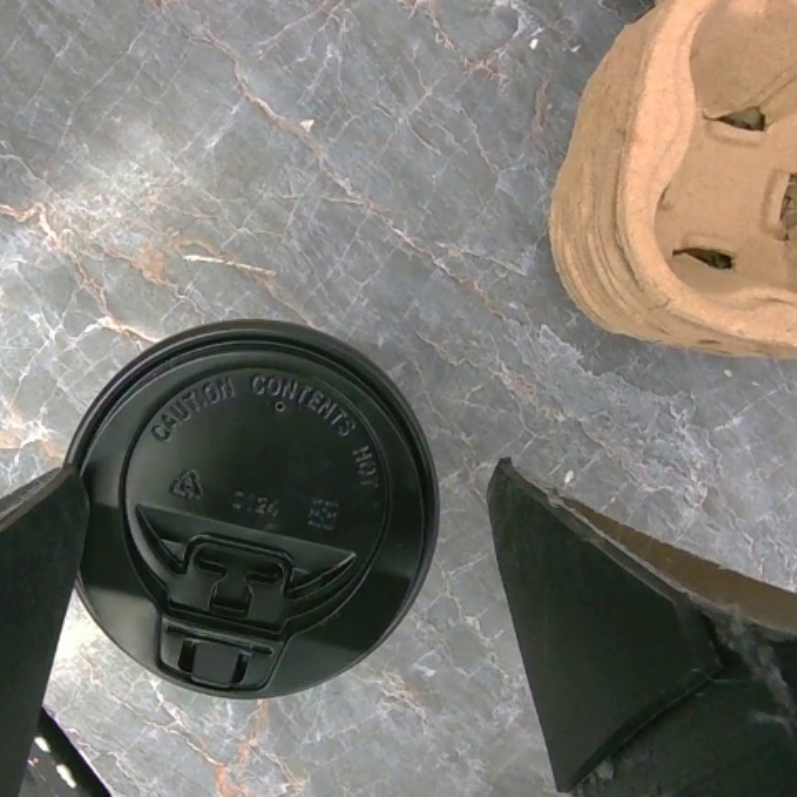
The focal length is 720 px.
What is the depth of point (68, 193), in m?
0.266
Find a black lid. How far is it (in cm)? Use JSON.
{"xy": [251, 452], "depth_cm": 16.0}
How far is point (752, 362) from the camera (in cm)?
28.1
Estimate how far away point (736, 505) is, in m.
0.287
